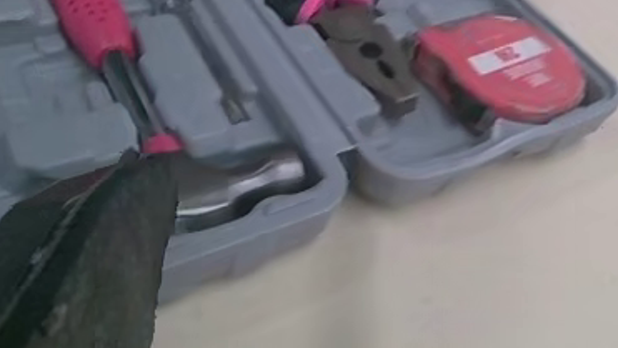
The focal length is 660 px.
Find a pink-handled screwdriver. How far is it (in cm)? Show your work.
Position in the image: (97, 25)
Edge pixels: (68, 40), (126, 11)
Span in pixels = sqrt((126 - 68)^2 + (40 - 11)^2) = 65 px
True span ≈ 2.2 cm
Distance from the camera = focal length * true span / span in pixels = 660 * 2.2 / 65 = 22.3 cm
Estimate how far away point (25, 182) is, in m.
0.18
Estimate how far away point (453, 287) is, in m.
0.20
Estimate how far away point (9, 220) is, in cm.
6.9
